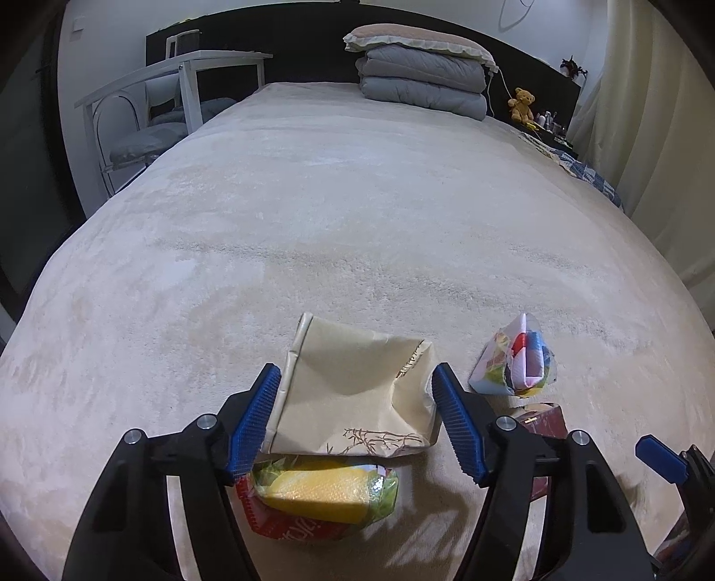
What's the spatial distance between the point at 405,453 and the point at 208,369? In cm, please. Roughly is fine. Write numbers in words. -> Eleven centimetres
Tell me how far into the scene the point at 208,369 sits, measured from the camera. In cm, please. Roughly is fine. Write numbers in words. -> Fourteen centimetres
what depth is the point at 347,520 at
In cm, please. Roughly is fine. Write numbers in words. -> Nine centimetres
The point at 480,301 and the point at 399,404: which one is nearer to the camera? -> The point at 399,404
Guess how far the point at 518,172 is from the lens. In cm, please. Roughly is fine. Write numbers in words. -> Forty-five centimetres
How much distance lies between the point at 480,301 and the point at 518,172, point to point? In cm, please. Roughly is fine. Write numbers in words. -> Forty-two centimetres
